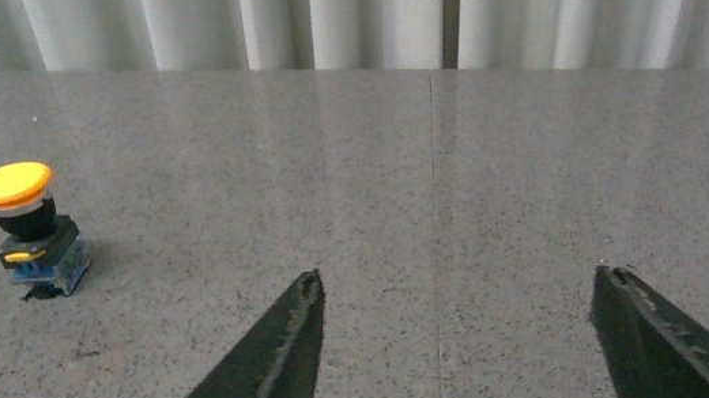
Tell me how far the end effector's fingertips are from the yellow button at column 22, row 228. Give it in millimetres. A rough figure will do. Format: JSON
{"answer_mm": 294}
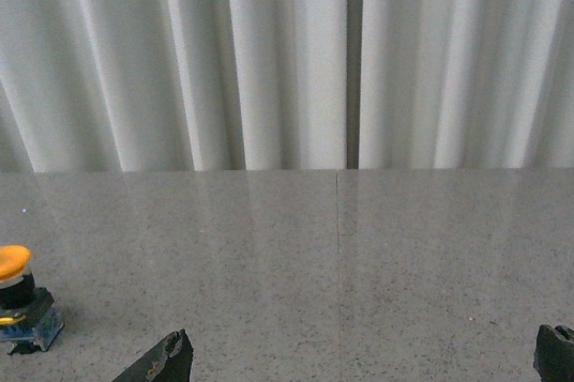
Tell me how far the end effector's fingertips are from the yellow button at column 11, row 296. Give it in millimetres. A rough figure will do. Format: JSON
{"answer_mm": 296}
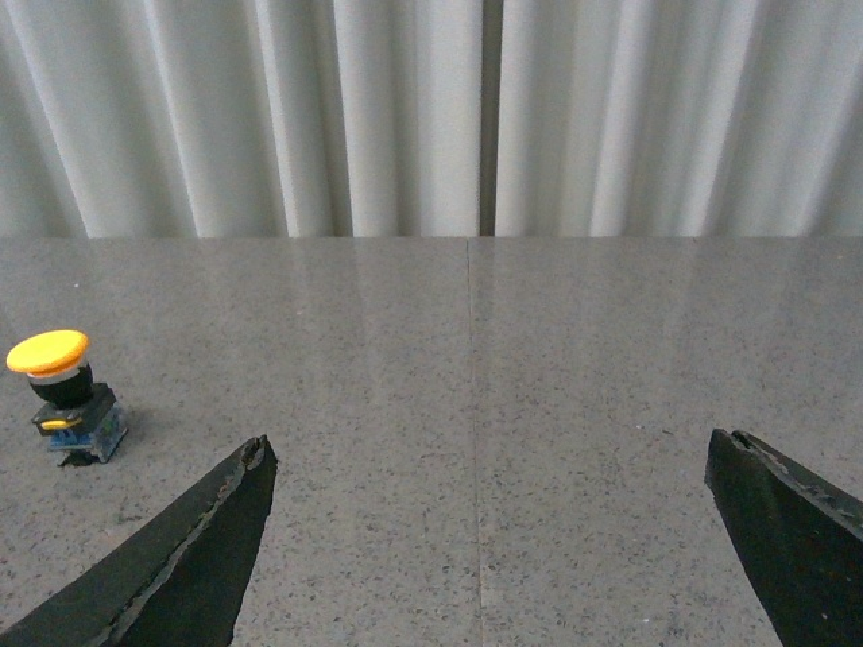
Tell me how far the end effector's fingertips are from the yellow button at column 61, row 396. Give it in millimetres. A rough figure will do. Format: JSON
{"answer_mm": 294}
